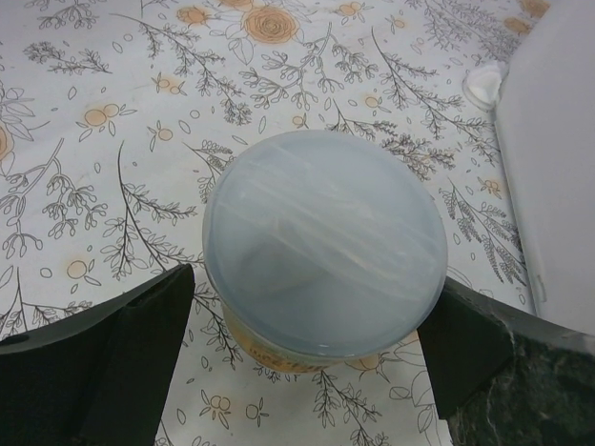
1. For this image, is the camera closer to pixel x=216, y=395 or not, when compared with pixel x=407, y=333?
no
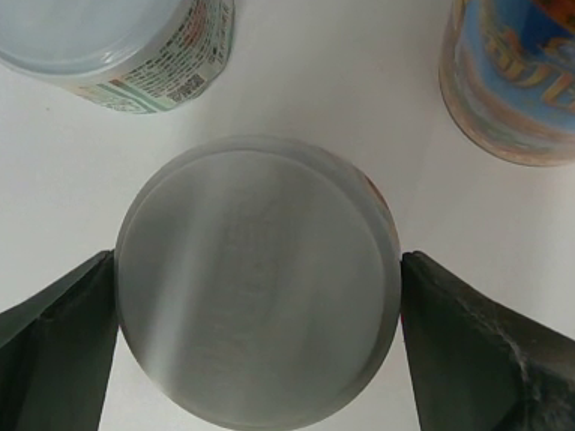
2. For this image, is the camera closer to pixel x=469, y=36 or not, when compared with pixel x=481, y=223?
yes
